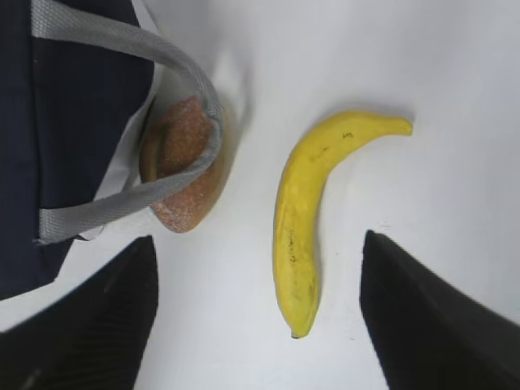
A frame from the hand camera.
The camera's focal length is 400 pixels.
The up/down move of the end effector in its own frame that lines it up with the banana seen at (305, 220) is 9.0 centimetres down.
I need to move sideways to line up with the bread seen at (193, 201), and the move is 4.9 centimetres left.
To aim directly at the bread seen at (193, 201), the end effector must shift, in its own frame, down.
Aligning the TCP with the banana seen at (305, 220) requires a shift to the right.
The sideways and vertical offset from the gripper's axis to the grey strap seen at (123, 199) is 8.3 centimetres left and 4.2 centimetres down.
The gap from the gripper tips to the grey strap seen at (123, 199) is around 15.7 centimetres.
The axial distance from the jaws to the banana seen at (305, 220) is 17.9 centimetres.
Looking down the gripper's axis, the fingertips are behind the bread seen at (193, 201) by 18.7 centimetres.
